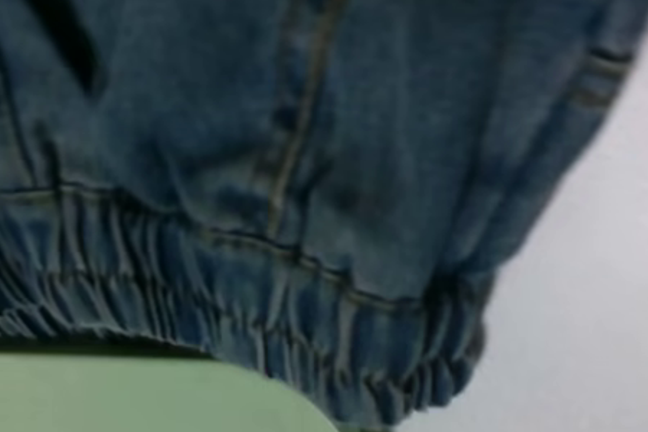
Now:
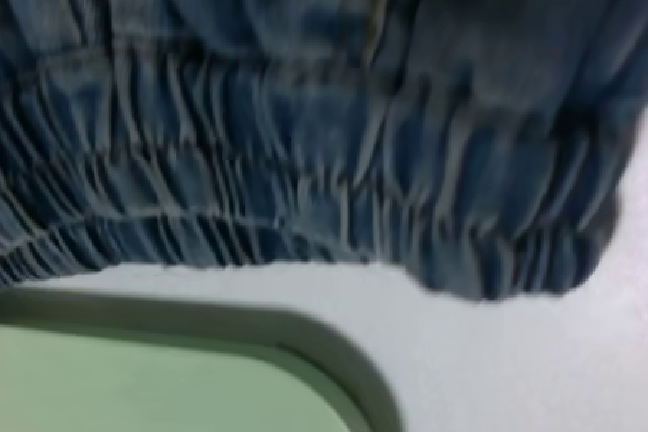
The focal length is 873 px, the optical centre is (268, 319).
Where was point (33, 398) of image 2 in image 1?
[40, 410]
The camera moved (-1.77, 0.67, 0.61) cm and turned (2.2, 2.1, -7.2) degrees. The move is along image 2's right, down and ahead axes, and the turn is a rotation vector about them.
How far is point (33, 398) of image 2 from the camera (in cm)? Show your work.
Match in image 1: (40, 410)
Lens distortion: small
Corrected for the turn = (40, 410) rotated by (-2.2, -2.1, 7.2) degrees = (-7, 413)
Disparity in x = -7 − 33 = -40 px
Pixels from centre = -7 − 268 = -275 px
Depth = (focal length × move right − pixels from centre × move ahead) / disparity = (873 × (-1.77) − (-275) × 0.61) / (-40) = (-1545.21 − (-167.75)) / (-40) = -1377.46 / (-40) = 34.4 cm
